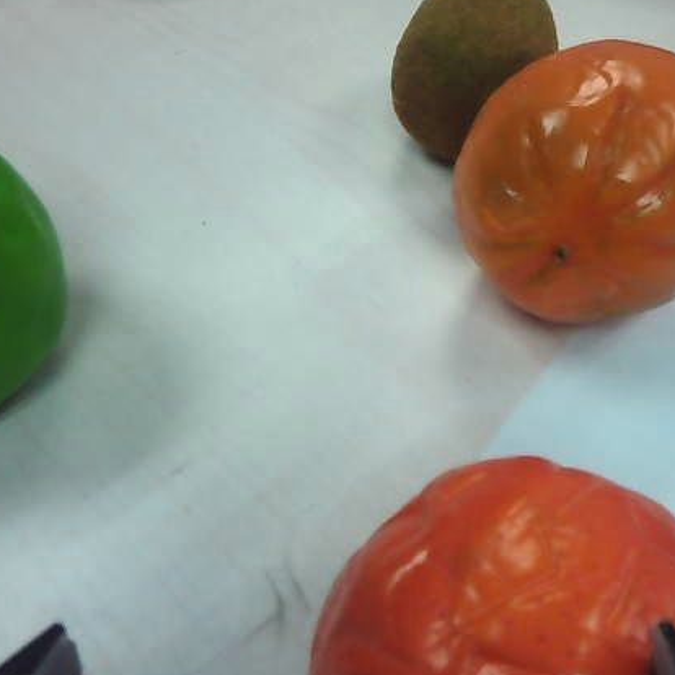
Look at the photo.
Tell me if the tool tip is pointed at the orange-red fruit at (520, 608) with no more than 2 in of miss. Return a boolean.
true
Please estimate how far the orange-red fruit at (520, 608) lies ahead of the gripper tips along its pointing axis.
0.5 in
